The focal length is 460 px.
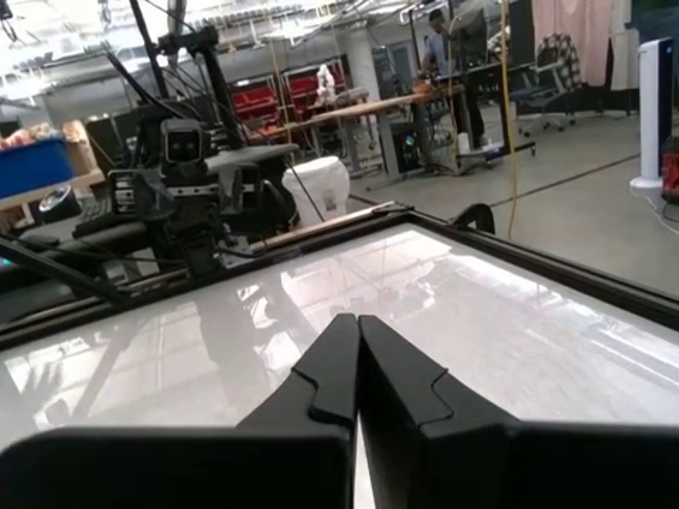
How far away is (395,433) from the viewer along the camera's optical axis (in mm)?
71

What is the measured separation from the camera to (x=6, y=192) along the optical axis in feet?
6.623

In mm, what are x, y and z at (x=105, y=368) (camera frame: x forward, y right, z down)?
(568, -299, 145)

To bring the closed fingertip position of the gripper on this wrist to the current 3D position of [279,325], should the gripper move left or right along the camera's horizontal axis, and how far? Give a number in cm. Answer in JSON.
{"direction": "left", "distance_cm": 8.0}

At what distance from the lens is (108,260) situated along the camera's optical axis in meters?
1.014

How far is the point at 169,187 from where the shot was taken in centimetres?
55.9

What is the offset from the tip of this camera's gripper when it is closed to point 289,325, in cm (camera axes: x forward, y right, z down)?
(46.0, -6.7, 6.9)

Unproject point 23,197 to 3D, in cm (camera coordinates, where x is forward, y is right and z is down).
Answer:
(203.2, -145.7, -26.4)

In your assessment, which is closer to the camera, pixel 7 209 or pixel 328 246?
pixel 328 246

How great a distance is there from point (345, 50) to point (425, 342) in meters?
5.333

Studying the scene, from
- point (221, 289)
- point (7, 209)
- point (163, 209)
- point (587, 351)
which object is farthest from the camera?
point (7, 209)

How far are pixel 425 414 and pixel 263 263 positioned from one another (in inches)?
30.14

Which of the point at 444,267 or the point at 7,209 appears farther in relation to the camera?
the point at 7,209

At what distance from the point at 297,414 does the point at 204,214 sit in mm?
675

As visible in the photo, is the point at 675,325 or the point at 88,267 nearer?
the point at 675,325

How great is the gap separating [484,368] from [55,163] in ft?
7.584

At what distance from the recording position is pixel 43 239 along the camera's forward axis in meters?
1.051

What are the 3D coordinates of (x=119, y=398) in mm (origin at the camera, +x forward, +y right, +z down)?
(493, -243, 159)

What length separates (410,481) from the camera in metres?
0.065

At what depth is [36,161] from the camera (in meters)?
2.058

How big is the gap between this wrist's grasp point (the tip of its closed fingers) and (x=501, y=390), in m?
0.297

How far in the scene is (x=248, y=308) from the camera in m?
0.646

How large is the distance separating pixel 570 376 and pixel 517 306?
134 mm

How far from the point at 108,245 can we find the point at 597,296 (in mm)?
986

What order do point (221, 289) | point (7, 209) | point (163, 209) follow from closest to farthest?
point (163, 209), point (221, 289), point (7, 209)

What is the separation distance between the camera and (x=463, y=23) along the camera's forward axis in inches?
184.34

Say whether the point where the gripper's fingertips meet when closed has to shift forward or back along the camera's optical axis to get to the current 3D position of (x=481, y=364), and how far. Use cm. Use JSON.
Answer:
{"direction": "forward", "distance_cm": 29.7}
